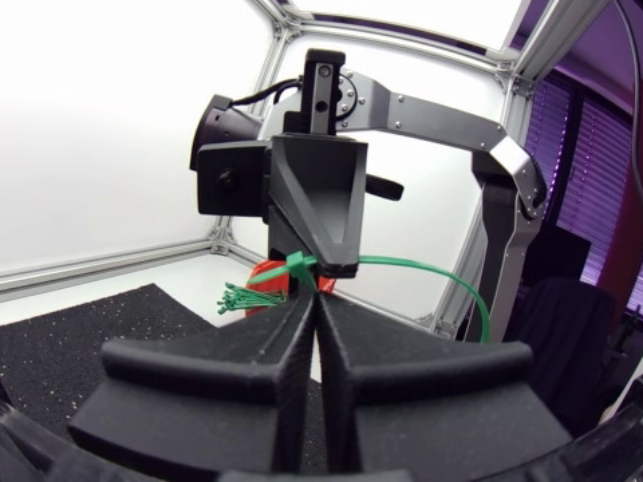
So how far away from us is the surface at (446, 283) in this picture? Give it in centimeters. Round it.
77 centimeters
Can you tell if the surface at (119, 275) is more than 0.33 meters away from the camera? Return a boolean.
True
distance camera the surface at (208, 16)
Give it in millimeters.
546 millimeters
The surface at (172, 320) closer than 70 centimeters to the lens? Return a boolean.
True
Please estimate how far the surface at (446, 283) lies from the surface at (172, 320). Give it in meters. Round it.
0.66 meters
